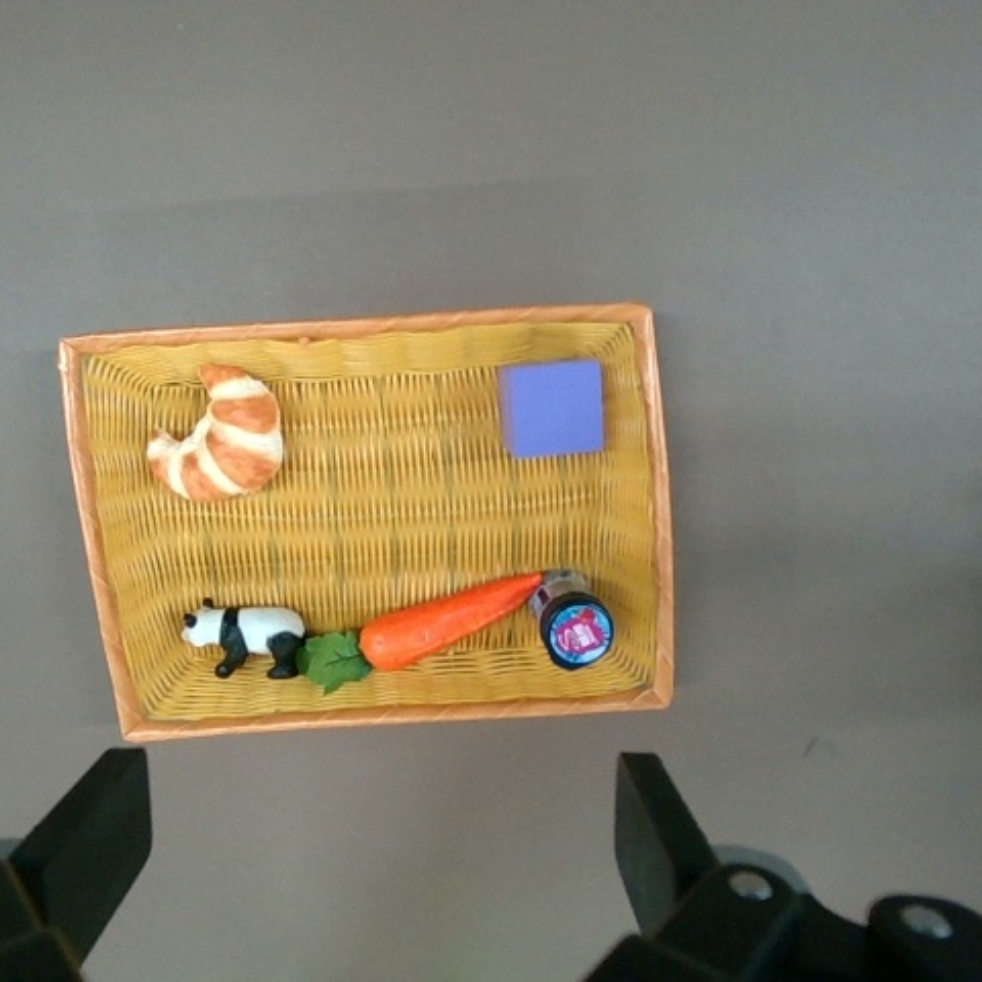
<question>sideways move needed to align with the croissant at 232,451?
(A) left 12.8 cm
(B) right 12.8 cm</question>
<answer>(A)</answer>
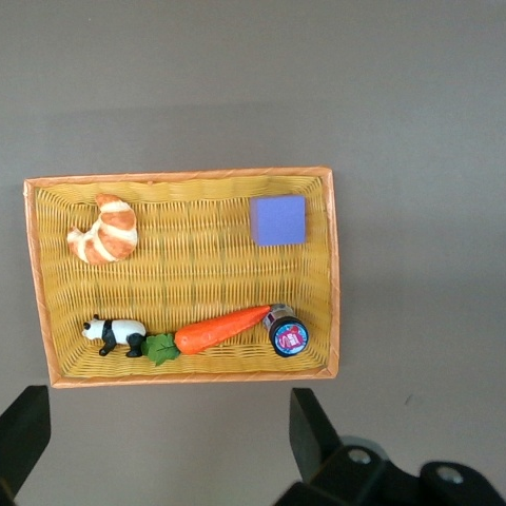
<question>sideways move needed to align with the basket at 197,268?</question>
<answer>right 1.3 cm</answer>
